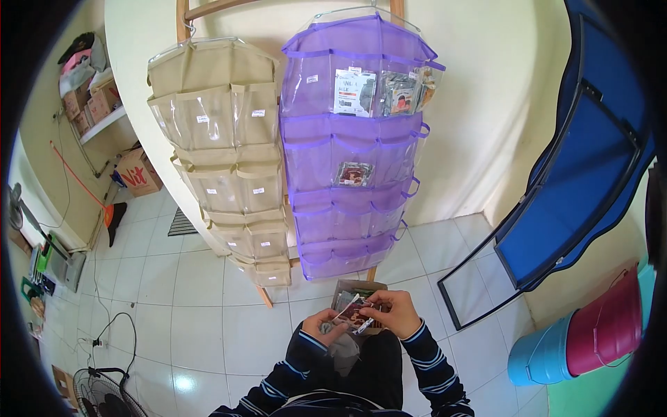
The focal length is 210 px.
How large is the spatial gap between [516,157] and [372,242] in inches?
34.65

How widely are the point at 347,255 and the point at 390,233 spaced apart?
153 mm

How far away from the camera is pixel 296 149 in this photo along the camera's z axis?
40.1cm

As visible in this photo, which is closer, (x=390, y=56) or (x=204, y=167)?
(x=390, y=56)

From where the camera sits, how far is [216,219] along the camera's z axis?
457 mm

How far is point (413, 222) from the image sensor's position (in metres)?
0.988

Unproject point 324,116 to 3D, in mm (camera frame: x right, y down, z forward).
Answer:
(-21, -194, 385)

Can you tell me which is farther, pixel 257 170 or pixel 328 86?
pixel 257 170

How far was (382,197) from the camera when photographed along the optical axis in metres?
0.540

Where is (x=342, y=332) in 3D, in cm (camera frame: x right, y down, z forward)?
(1.2, 20.2, 33.4)

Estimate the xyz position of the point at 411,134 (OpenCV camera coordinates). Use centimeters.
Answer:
(17.1, -18.1, 43.1)

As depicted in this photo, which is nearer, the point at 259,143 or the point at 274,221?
the point at 259,143

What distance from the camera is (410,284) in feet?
2.755

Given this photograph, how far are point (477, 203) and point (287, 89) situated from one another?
111.8cm

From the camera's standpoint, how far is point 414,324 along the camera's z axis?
0.939 feet

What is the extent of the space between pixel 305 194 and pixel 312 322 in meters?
0.284

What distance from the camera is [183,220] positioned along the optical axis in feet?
3.442

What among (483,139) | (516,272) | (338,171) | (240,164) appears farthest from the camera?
(516,272)

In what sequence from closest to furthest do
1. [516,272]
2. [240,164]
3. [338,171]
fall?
[240,164]
[338,171]
[516,272]

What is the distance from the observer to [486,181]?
2.853 feet

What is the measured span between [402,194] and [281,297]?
613 mm

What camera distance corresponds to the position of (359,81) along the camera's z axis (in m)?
0.315

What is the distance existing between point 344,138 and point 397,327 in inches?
14.14
